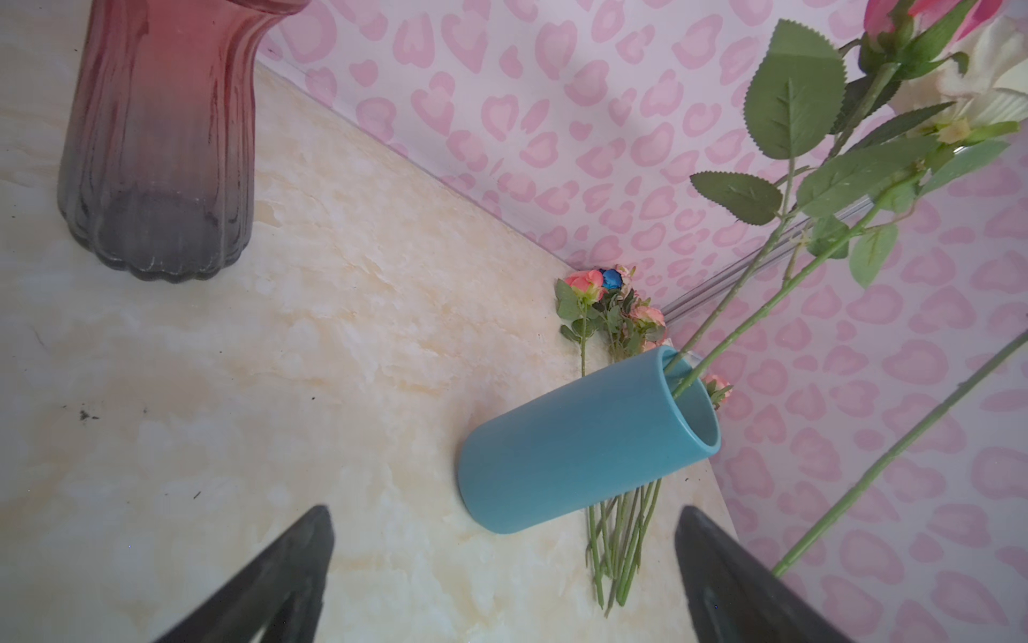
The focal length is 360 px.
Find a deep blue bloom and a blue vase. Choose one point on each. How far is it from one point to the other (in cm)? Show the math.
Deep blue bloom: at (612, 277), depth ≈ 71.4 cm
Blue vase: at (605, 434), depth ≈ 24.4 cm
Difference in the image plane ≈ 21.4 cm
Depth difference = 71.4 − 24.4 = 47.0 cm
Total distance = √(difference in the image plane² + depth difference²) = √(21.4² + 47.0²) = 51.6 cm
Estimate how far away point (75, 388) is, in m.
0.212
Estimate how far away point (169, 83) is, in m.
0.180
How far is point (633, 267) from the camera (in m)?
0.800
